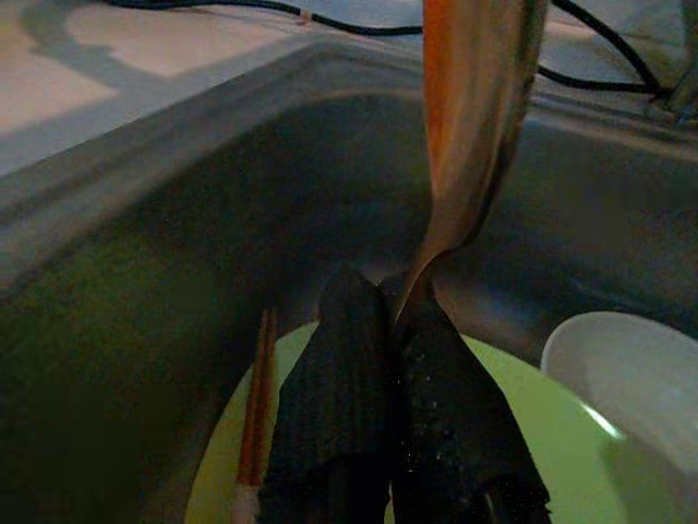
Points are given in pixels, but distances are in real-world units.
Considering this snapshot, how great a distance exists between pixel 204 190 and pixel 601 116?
10.12 inches

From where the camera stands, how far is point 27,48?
0.256 metres

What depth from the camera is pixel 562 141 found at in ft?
0.921

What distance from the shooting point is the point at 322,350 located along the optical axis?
67mm

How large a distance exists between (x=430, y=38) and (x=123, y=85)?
214 millimetres

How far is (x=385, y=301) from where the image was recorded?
0.081 meters

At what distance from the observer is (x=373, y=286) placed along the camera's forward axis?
0.272 ft

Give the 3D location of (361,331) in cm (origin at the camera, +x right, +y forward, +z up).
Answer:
(0.2, 7.0, -1.2)

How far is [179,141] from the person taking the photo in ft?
0.623

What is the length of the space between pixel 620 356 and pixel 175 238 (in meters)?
0.293

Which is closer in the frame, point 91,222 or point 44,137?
point 91,222

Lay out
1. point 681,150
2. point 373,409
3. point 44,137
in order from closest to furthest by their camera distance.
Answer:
point 373,409 < point 44,137 < point 681,150

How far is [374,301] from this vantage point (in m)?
0.078

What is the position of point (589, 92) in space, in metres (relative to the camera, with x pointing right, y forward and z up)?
(0.179, 0.319, 0.123)

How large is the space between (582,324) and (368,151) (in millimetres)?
189

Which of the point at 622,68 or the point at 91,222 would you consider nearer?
the point at 91,222

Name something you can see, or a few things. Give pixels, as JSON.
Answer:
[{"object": "green plate", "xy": [556, 439]}, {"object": "shiny metal utensil handle", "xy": [469, 131]}]

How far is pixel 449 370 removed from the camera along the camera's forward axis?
65mm
